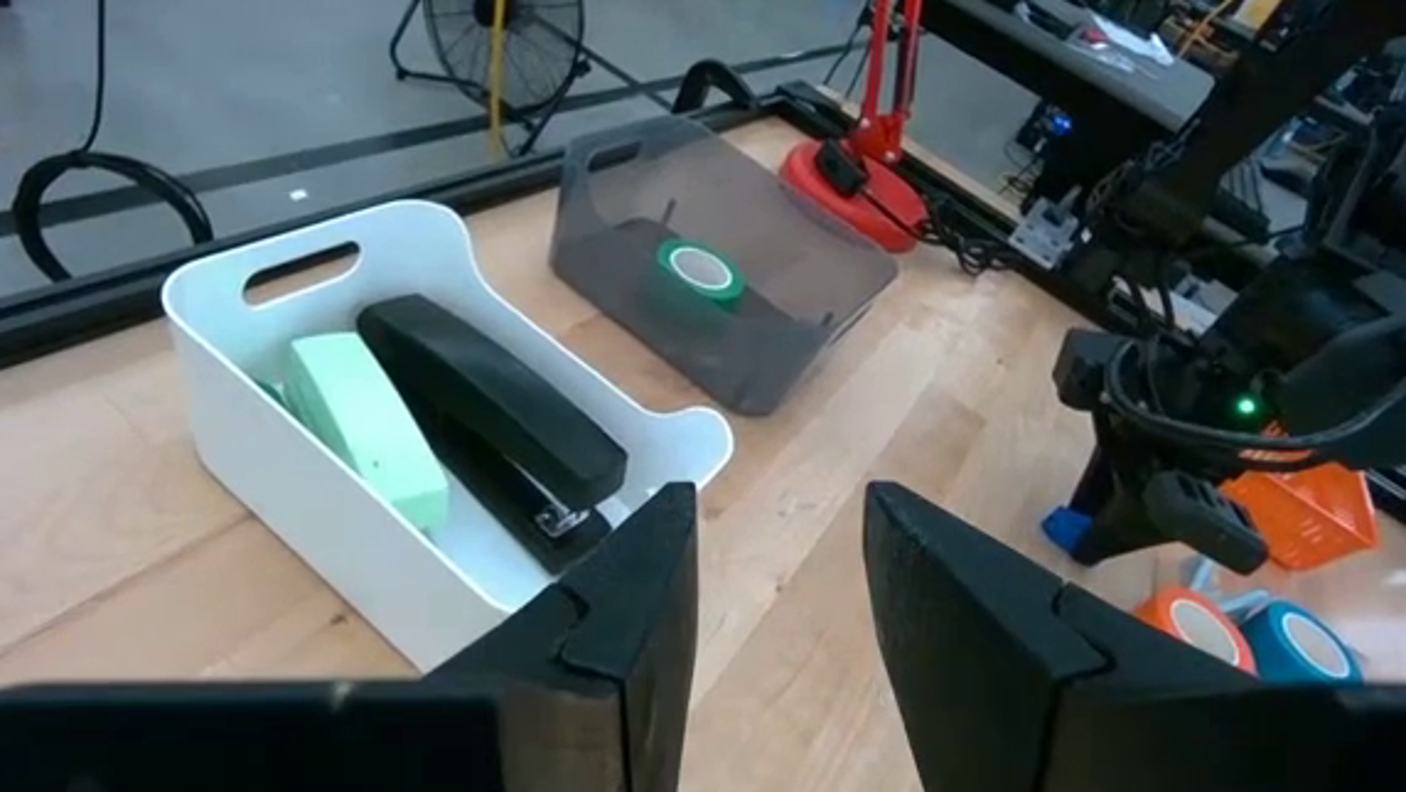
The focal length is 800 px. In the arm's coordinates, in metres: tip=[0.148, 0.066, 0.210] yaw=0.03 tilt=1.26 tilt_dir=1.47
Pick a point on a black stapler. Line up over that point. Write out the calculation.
Black stapler: pixel (490, 411)
Spot straight below the gripper: below the image
Offset right in the image: about -0.038 m
Offset up in the image: about 0.175 m
Image right, in the arm's axes = (cos(yaw), sin(yaw)) = (cos(0.03), sin(0.03)) = (1.000, 0.030)
Image up, in the arm's axes = (-sin(yaw), cos(yaw)) = (-0.030, 1.000)
Move = offset right * image right + offset up * image up = -0.038 * (1.000, 0.030) + 0.175 * (-0.030, 1.000) = (-0.043, 0.174) m
New position = tip + move = (0.148, 0.066) + (-0.043, 0.174) = (0.105, 0.240) m
Length of the move = sqrt((-0.043)^2 + 0.174^2) = 0.179 m
Already lined up (within 0.02 m)? 0.179 >= 0.02, so no
